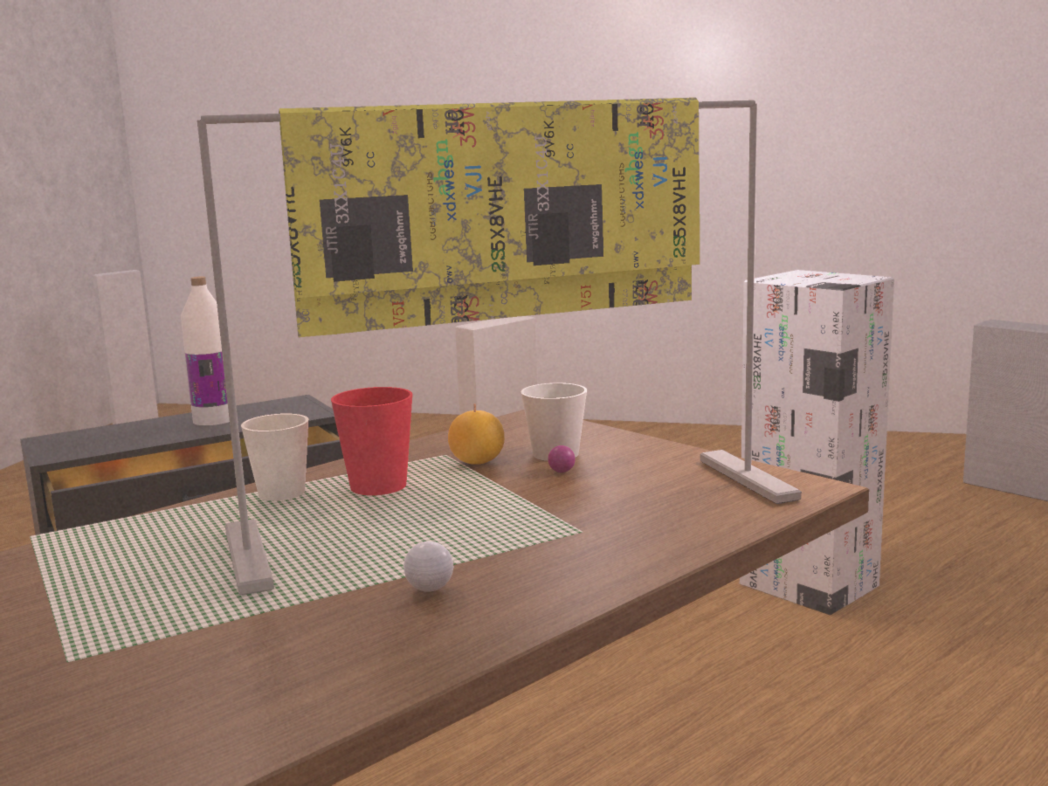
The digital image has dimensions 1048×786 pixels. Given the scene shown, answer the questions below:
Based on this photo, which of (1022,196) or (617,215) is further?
(1022,196)

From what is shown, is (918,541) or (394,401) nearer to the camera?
(394,401)

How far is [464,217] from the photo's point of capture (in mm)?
968

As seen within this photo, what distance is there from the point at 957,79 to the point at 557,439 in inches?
129.20

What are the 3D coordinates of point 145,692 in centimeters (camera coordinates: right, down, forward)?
(-27.2, 21.5, 74.6)

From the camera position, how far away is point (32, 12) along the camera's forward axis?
424.3 cm

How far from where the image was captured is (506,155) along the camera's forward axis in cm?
97.0

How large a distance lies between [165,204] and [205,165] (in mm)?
4275

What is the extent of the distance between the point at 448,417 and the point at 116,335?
4.737ft

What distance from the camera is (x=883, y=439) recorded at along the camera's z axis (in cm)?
269.6

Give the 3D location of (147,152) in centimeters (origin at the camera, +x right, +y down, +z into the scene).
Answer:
(-174.7, -111.6, 482.6)

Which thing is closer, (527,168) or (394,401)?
(527,168)

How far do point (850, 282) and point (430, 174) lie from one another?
1.825 m

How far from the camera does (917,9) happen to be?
382.8 centimetres

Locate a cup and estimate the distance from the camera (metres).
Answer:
[278,454], 1.120 metres

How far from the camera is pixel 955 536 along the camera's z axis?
312.6cm

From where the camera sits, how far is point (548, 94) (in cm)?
426.5

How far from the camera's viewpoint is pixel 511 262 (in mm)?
992
